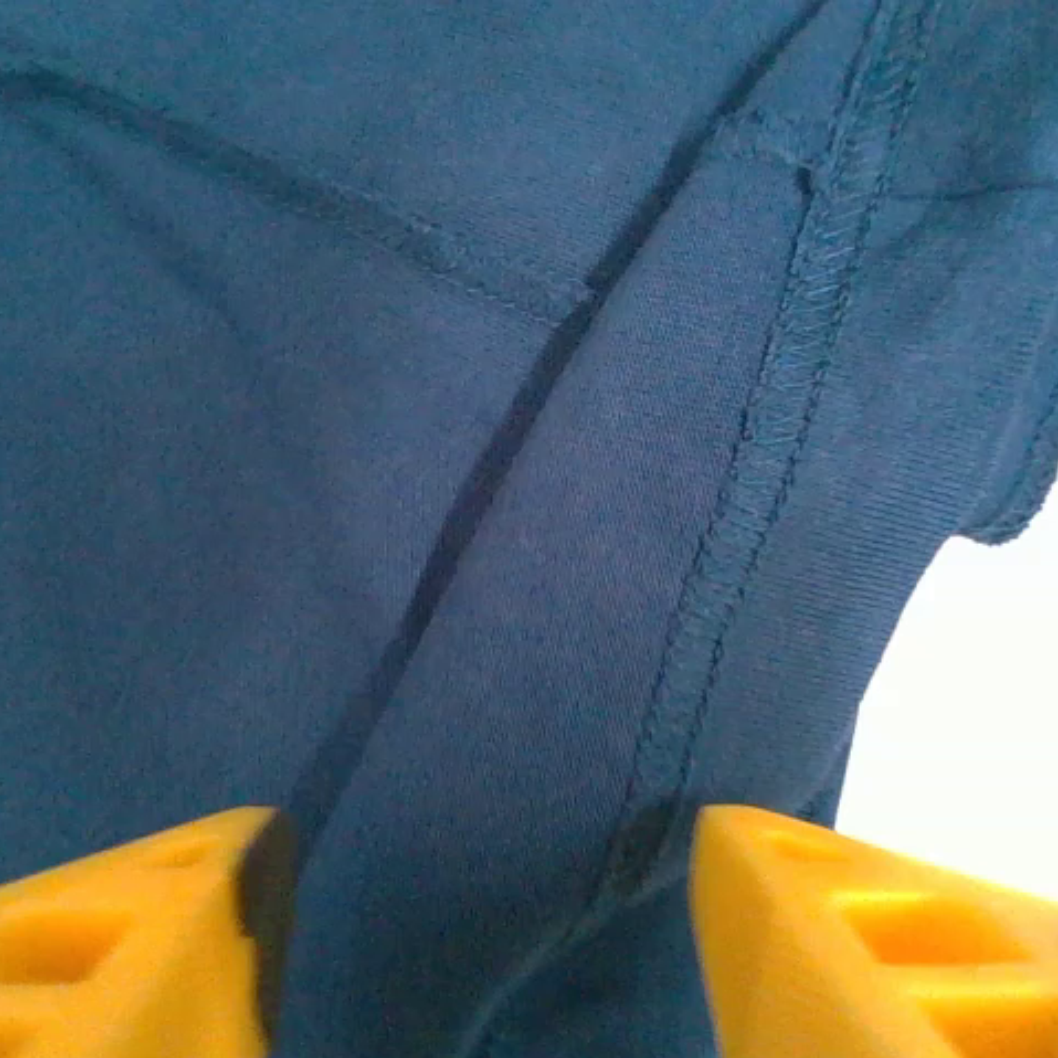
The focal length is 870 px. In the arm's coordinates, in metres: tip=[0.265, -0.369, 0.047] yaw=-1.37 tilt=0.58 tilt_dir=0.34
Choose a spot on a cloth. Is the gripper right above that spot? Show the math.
Cloth: at (434, 429)
Going straight down, the gripper lands at: (492, 848)
Gap right in the image ≈ -0.007 m
Gap up in the image ≈ 0.049 m
Image right, in the arm's axes = (cos(yaw), sin(yaw)) = (cos(-1.37), sin(-1.37)) = (0.199, -0.980)
Image up, in the arm's axes = (-sin(yaw), cos(yaw)) = (0.980, 0.199)
Move = gap right · image right + gap up · image up = -0.007 · (0.199, -0.980) + 0.049 · (0.980, 0.199) = (0.047, 0.017) m
Goal = tip + move = (0.265, -0.369) + (0.047, 0.017) = (0.312, -0.352) m
Distance to move = √(0.047² + 0.017²) = 0.050 m
Lined up (within 0.02 m)? 0.050 ≥ 0.02, so no
